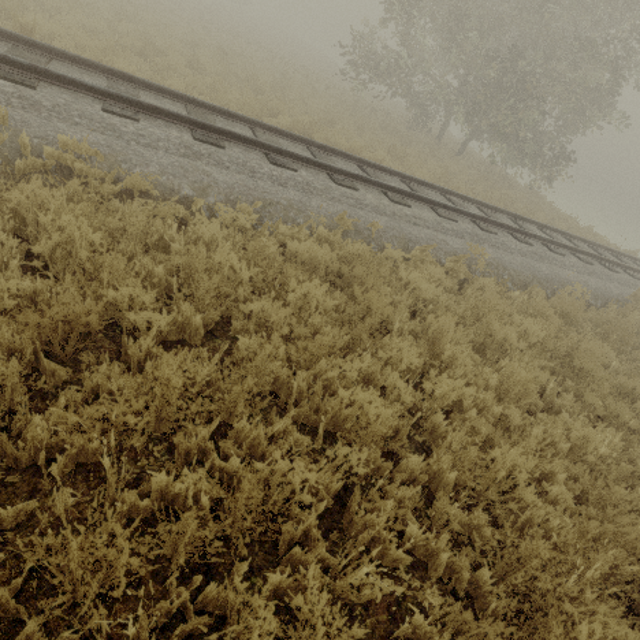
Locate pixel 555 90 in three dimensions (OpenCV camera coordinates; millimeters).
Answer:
(9542, -9224, 17633)

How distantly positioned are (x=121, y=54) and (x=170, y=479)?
11.8 m

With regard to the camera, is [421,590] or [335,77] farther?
[335,77]

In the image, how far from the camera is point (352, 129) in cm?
1729

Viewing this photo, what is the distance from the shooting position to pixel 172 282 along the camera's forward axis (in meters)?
4.98

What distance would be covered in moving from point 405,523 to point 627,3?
67.9ft

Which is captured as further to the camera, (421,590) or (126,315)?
(126,315)

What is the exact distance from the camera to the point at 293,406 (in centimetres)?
416

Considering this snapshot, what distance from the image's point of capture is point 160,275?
4821 millimetres

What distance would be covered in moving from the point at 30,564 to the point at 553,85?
21516 mm

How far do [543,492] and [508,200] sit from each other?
600 inches

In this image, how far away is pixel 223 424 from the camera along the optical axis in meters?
3.90

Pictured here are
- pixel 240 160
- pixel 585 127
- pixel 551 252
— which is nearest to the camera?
pixel 240 160

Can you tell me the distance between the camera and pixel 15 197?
4.75 m

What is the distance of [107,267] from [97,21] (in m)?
12.8

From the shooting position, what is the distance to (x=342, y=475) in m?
3.94

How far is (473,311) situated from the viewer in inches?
281

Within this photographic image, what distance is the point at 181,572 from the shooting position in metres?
2.81

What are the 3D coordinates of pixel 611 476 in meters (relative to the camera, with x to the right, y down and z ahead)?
(3.48, 1.87, 5.04)

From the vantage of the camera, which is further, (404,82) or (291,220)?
(404,82)

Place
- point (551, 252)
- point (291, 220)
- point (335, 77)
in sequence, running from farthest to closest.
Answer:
point (335, 77) > point (551, 252) > point (291, 220)

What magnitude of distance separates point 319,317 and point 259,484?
2.22 meters

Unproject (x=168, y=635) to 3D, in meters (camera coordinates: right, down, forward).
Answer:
(-0.88, 1.84, 2.52)
